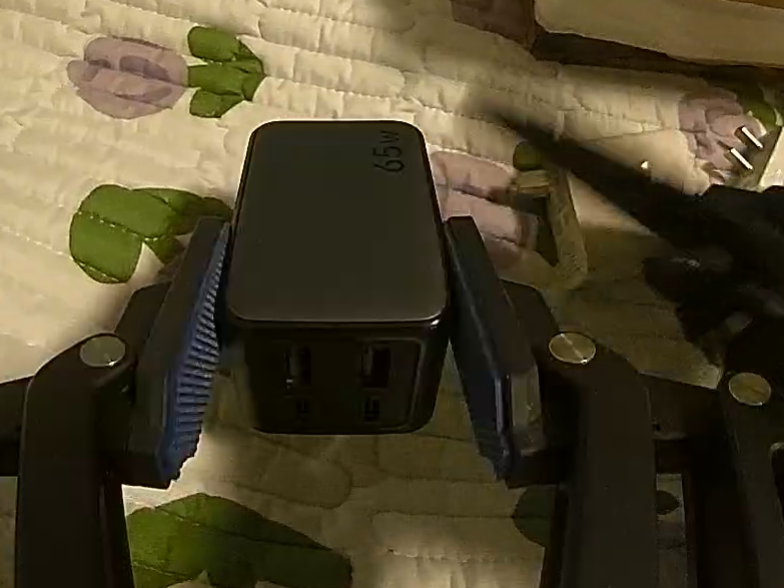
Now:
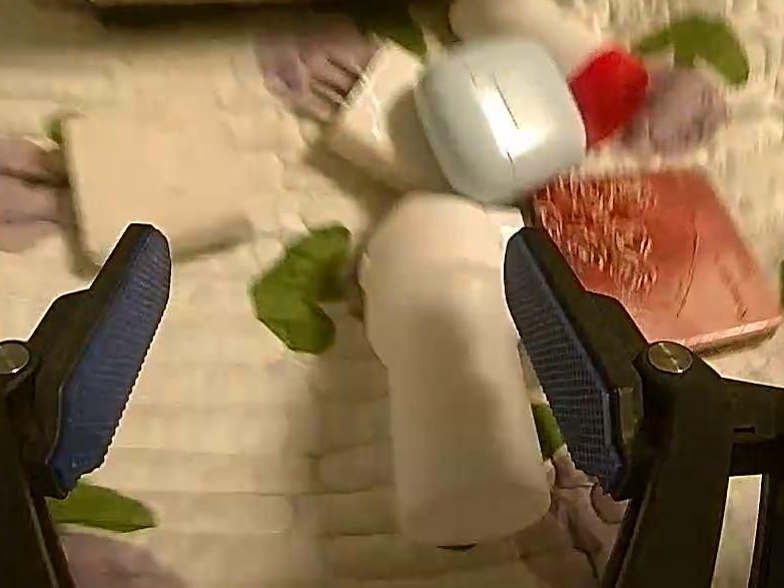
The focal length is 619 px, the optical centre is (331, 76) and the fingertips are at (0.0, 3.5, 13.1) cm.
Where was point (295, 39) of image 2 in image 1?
[701, 103]
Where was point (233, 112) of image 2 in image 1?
[674, 165]
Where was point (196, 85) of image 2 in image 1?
[638, 133]
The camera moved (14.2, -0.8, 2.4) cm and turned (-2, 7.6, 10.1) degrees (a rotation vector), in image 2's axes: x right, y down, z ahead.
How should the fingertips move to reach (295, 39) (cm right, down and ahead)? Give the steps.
In image 1: (701, 103)
Lens distortion: too large to triangulate
Estimated depth ≈ 23.3 cm
Right of the camera = (x - centre x) × depth / focal length = (295 - 331) × 23.3 / 619 = -1.4 cm
Down from the camera = (y - centre y) × depth / focal length = (39 - 76) × 23.3 / 619 = -1.4 cm
Offset = (right, down, depth) - fingertips = (-1.4, -1.4, 23.3) - (0.0, 3.5, 13.1) = (-1.4, -4.9, 10.2) cm
Would the fingertips close on that exact spot? no
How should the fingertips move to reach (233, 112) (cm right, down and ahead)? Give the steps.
In image 1: (674, 165)
Lens distortion: too large to triangulate
Estimated depth ≈ 21.4 cm
Right of the camera = (x - centre x) × depth / focal length = (233 - 331) × 21.4 / 619 = -3.4 cm
Down from the camera = (y - centre y) × depth / focal length = (112 - 76) × 21.4 / 619 = 1.2 cm
Offset = (right, down, depth) - fingertips = (-3.4, 1.2, 21.4) - (0.0, 3.5, 13.1) = (-3.4, -2.3, 8.3) cm
Would the fingertips close on that exact spot? no
